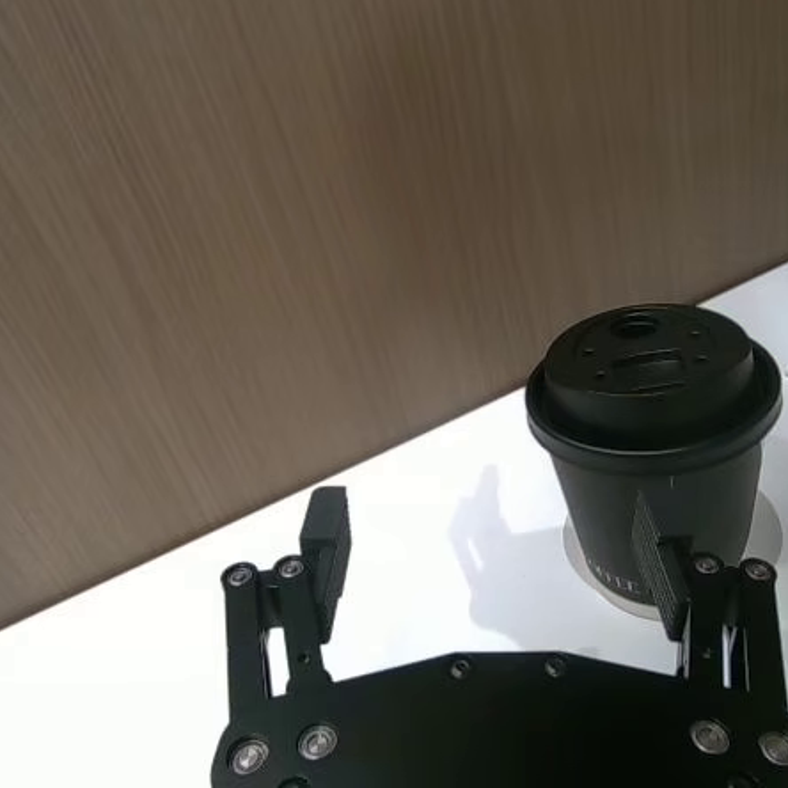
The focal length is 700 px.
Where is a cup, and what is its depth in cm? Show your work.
Location: (652, 398)
Opposite edges: (561, 485), (780, 396)
Span in pixels = sqrt((780 - 561)^2 + (485 - 396)^2) = 236 px
Real span ≈ 7.4 cm
Depth = focal length * real span / span in pixels = 700 * 7.4 / 236 = 21.9 cm
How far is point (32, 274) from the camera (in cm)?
30.2
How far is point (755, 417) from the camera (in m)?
0.206
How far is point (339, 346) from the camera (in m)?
0.376
